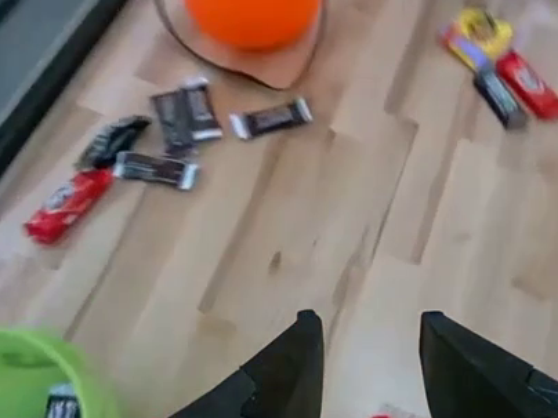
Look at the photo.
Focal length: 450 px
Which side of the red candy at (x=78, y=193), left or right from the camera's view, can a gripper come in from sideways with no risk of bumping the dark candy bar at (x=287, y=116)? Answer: Left.
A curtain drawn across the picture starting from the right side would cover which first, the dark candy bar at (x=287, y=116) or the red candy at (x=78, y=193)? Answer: The dark candy bar.
